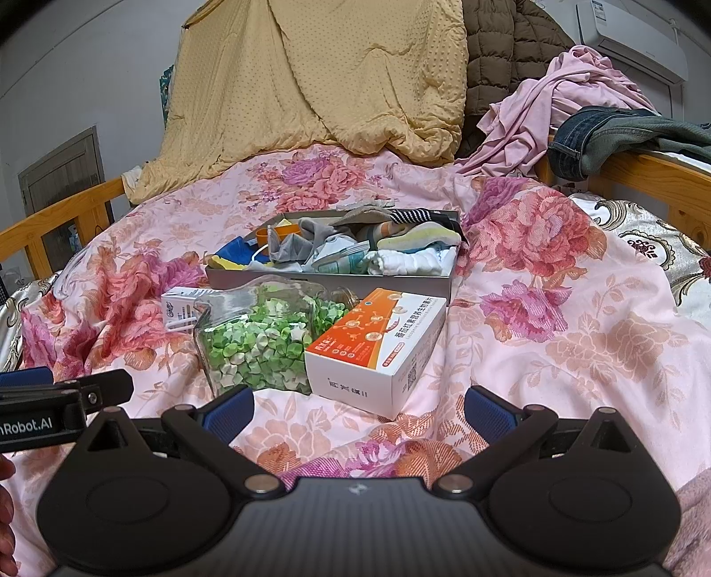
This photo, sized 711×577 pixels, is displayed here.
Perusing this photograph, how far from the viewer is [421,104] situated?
82.9 centimetres

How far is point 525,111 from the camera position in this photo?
1.807 feet

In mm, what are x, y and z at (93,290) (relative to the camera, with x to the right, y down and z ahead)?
(-335, -22, 315)

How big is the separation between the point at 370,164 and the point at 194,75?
3.138 ft

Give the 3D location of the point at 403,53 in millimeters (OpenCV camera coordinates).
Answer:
(152, -899, 897)

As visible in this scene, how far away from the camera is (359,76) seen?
94.2cm

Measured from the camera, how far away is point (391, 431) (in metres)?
0.21

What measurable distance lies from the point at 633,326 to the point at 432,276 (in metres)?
0.22

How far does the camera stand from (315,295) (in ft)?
1.03

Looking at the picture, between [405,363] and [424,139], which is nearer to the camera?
[405,363]

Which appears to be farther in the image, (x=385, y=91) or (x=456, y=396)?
(x=385, y=91)

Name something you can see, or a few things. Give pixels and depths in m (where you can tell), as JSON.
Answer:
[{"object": "orange-and-white carton", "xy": [378, 346], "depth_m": 0.248}, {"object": "grey shallow box", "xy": [329, 282]}, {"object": "white carton", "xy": [180, 306], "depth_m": 0.345}]

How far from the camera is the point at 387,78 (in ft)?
3.05

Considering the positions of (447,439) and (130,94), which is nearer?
(447,439)

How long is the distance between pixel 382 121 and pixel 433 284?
2.195 feet

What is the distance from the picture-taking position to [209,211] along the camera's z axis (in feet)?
2.40

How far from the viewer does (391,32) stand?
889 mm

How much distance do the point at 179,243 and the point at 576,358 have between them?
2.154ft
